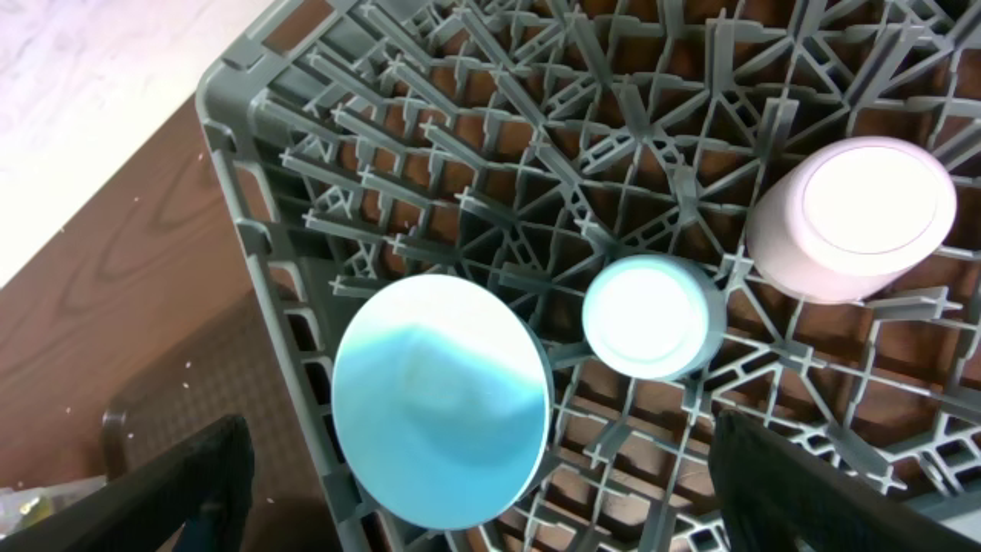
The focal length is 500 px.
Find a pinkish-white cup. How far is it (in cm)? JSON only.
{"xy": [853, 216], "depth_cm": 19.8}
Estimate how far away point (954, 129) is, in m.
0.27
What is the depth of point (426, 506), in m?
0.25
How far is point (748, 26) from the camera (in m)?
0.30
